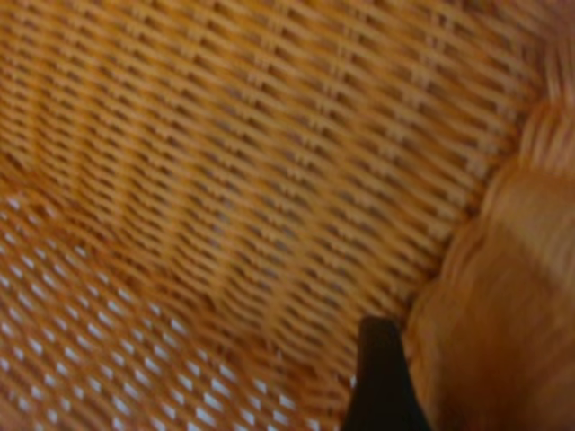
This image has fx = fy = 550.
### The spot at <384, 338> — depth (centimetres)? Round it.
About 11 cm from the camera.

